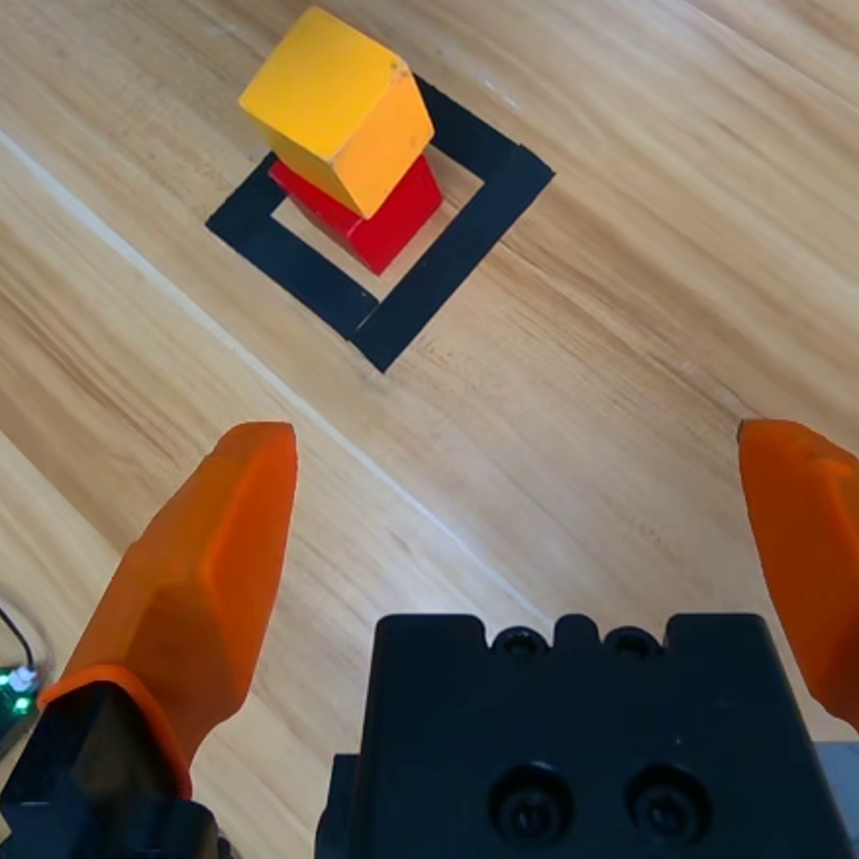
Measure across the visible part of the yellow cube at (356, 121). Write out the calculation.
True span ≈ 5.3 cm
Edge pixels: (271, 57), (412, 163)
Span in the image = sqrt((412 - 271)^2 + (163 - 57)^2) = 176 px
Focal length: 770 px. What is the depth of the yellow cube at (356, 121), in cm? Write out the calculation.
Depth = focal length * true span / span in the image = 770 * 5.3 / 176 = 23.2 cm
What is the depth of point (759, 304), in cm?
27.8
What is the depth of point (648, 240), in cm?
28.8
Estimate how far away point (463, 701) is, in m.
0.07
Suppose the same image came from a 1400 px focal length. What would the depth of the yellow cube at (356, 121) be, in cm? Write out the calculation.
Depth = focal length * true span / span in the image = 1400 * 5.3 / 176 = 42.2 cm
